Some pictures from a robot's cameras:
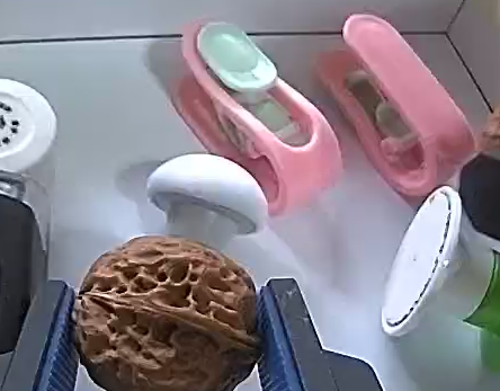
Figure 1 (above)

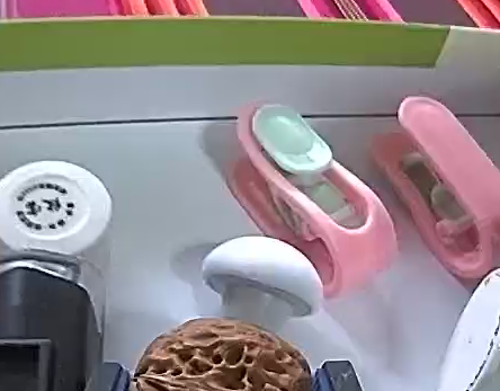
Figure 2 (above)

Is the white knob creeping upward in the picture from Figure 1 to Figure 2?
No
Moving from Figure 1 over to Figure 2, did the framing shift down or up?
Up
